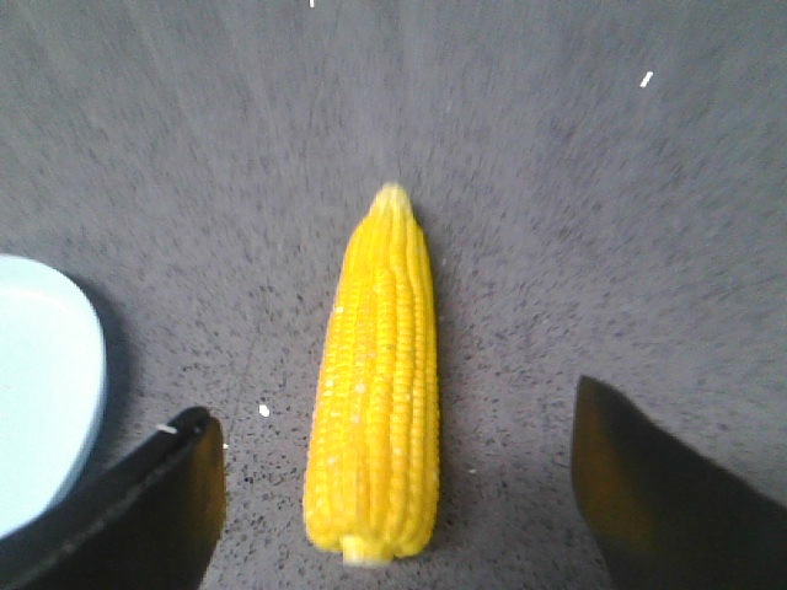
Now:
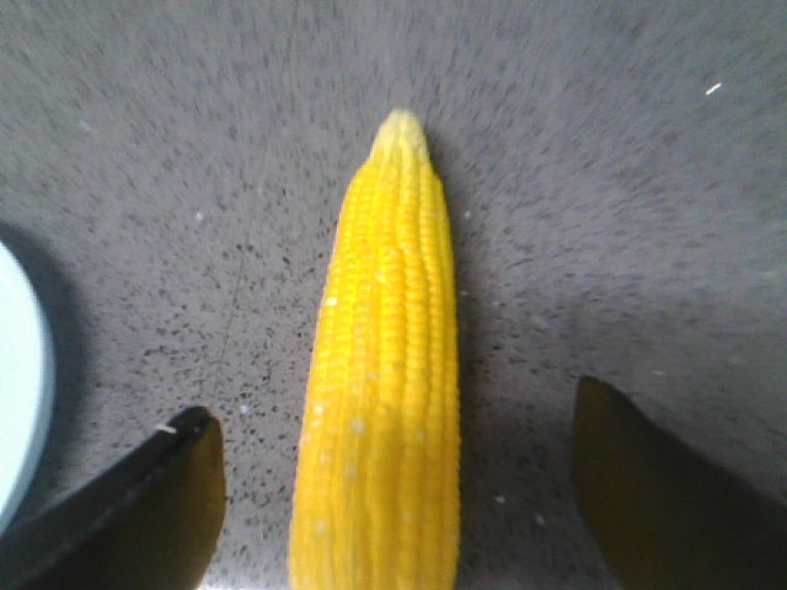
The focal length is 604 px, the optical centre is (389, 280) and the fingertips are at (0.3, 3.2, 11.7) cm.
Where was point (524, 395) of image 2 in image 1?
[490, 391]
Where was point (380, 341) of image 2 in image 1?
[377, 331]
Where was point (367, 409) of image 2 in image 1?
[367, 377]
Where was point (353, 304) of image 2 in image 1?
[356, 308]
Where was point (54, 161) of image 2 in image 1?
[113, 229]
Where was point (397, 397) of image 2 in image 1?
[390, 370]
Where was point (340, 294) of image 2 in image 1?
[345, 303]
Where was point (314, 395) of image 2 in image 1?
[325, 374]
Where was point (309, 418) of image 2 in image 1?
[322, 391]
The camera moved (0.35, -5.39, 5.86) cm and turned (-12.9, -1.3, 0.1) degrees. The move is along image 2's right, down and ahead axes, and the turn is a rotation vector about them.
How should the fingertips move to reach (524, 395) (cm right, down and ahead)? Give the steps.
In image 1: (490, 391)
Lens distortion: small
With the camera's turn undone = (490, 391) rotated by (12.9, 1.3, -0.1) degrees = (503, 254)
Shift in y = 254 − 395 = -141 px
Pixels from centre = 254 − 280 = -26 px
Depth = (focal length × move down − pixels from centre × move ahead) ÷ shift = (604 × (-5.39) − (-26) × 5.86) ÷ (-141) = (-3255.56 − (-152.36)) ÷ (-141) = -3103.2 ÷ (-141) = 22.0 cm
Right of the camera = (x − centre x) × depth ÷ focal length = (524 − 389) × 22.0 ÷ 604 = 4.9 cm
Down from the camera = (y − centre y) × depth ÷ focal length = (395 − 280) × 22.0 ÷ 604 = 4.2 cm
Offset = (right, down, depth) − fingertips = (4.9, 4.2, 22.0) − (0.3, 3.2, 11.7) = (4.6, 1.0, 10.3) cm
Between the fingers? no
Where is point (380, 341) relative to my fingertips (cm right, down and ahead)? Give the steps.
In image 1: (377, 331)
Lens distortion: small
With the camera's turn undone = (377, 331) rotated by (12.9, 1.3, -0.1) degrees = (391, 194)
Shift in y = 194 − 341 = -147 px
Pixels from centre = 194 − 280 = -86 px
Depth = (focal length × move down − pixels from centre × move ahead) ÷ shift = (604 × (-5.39) − (-86) × 5.86) ÷ (-147) = (-3255.56 − (-503.96)) ÷ (-147) = -2751.6 ÷ (-147) = 18.7 cm
Right of the camera = (x − centre x) × depth ÷ focal length = (380 − 389) × 18.7 ÷ 604 = -0.3 cm
Down from the camera = (y − centre y) × depth ÷ focal length = (341 − 280) × 18.7 ÷ 604 = 1.9 cm
Offset = (right, down, depth) − fingertips = (-0.3, 1.9, 18.7) − (0.3, 3.2, 11.7) = (-0.6, -1.3, 7.0) cm
Between the fingers? no
